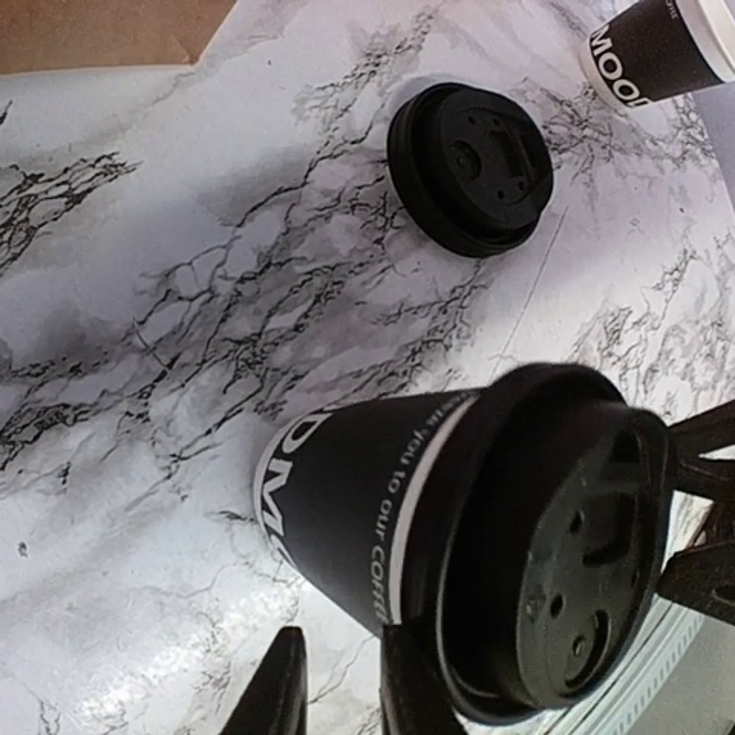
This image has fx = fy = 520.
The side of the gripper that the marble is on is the left.
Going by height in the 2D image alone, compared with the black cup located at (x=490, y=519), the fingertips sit lower.
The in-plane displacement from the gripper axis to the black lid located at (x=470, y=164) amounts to 5.9 cm right and 8.5 cm up.
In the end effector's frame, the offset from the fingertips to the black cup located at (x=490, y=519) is 2.7 cm right, 2.5 cm up and 0.9 cm forward.
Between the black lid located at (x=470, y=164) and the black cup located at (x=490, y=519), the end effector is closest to the black cup.
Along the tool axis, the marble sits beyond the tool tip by 10.6 cm.
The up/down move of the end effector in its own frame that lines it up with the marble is 5.0 cm up.
